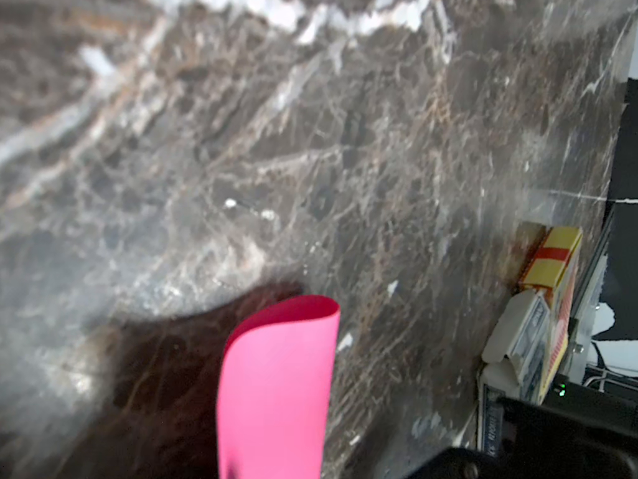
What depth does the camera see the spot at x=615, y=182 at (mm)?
634 millimetres
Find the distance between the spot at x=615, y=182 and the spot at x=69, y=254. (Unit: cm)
70.9 centimetres
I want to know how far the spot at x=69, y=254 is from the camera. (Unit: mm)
58 millimetres
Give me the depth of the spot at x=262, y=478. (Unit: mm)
97 millimetres
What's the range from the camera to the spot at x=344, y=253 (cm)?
12.2 centimetres
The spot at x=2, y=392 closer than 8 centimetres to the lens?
Yes
